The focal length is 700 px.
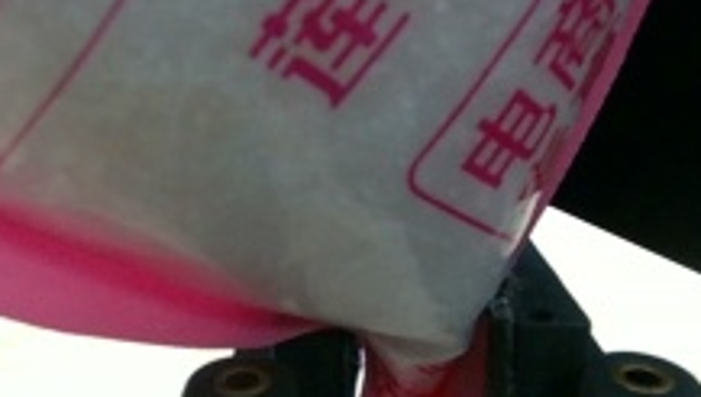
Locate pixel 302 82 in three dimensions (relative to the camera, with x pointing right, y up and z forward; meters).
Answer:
(-0.004, 0.010, 0.062)

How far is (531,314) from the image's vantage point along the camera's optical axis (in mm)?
79

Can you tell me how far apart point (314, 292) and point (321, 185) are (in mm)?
15

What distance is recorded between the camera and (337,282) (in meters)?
0.076

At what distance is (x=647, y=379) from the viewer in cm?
7.3

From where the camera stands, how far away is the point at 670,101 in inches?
11.65

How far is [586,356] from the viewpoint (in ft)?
0.254

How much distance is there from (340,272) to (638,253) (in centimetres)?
27.4

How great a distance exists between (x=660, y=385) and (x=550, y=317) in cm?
1.3

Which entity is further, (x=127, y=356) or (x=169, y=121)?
(x=127, y=356)

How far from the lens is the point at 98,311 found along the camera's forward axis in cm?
7.8

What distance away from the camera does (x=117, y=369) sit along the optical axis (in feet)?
0.635

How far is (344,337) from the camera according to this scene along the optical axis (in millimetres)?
81

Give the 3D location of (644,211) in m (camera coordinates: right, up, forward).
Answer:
(0.129, -0.006, 0.310)
